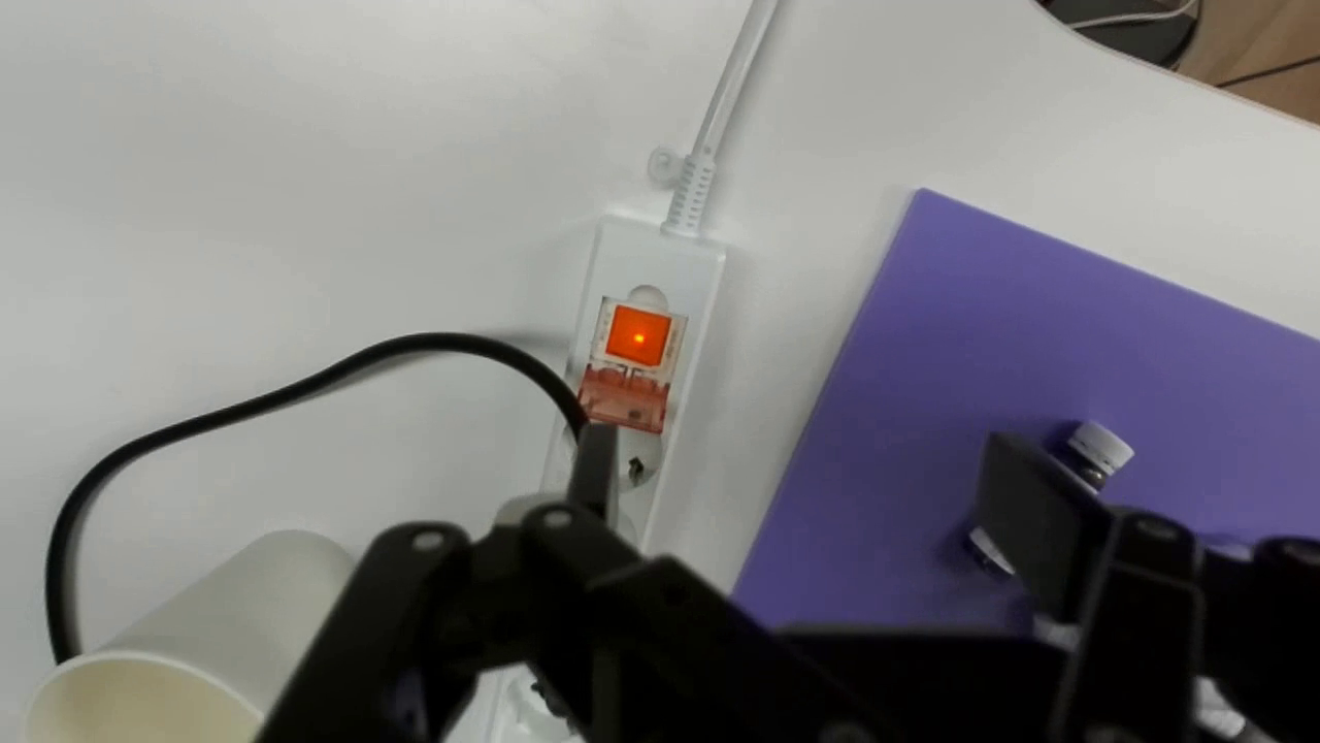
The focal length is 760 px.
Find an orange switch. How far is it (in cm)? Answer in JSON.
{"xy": [639, 328], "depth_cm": 29.0}
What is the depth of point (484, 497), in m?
0.35
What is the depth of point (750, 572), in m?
0.36
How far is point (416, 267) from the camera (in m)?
0.32
